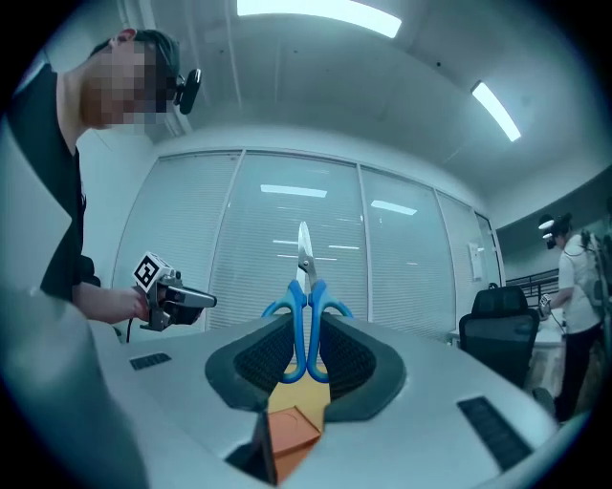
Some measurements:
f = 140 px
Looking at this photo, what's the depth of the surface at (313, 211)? 106 cm.
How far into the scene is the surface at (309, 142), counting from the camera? 129 cm.
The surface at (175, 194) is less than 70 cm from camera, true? Nope.
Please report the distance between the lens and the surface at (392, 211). 118 cm.
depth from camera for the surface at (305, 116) 140 cm.
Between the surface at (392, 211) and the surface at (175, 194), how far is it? 193 cm.
